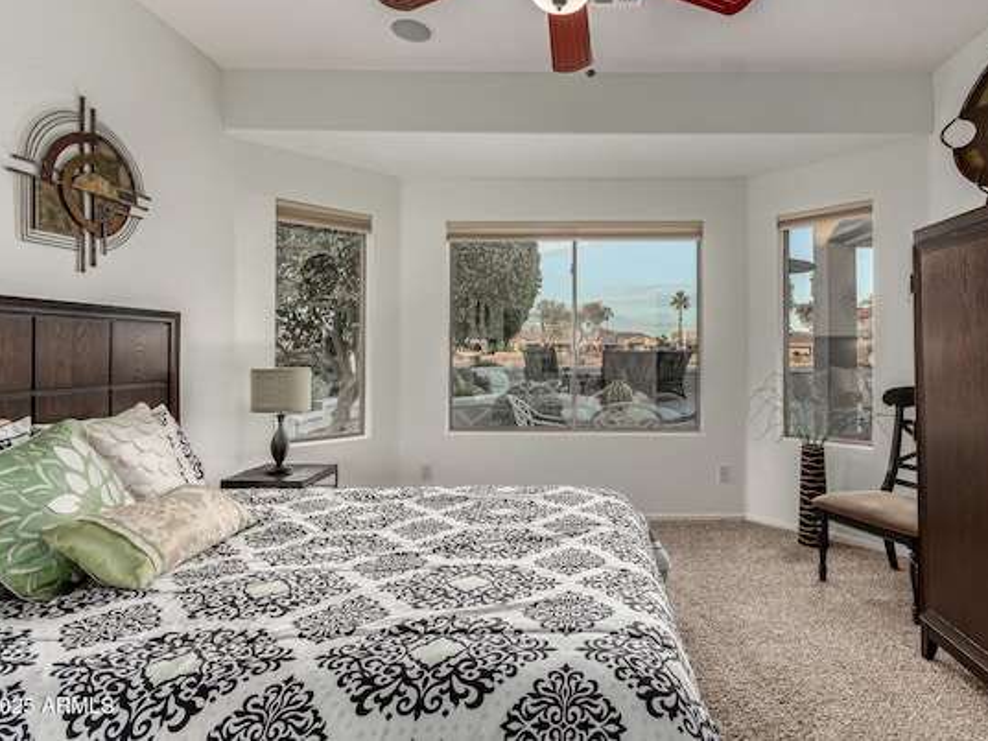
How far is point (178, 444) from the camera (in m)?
2.205
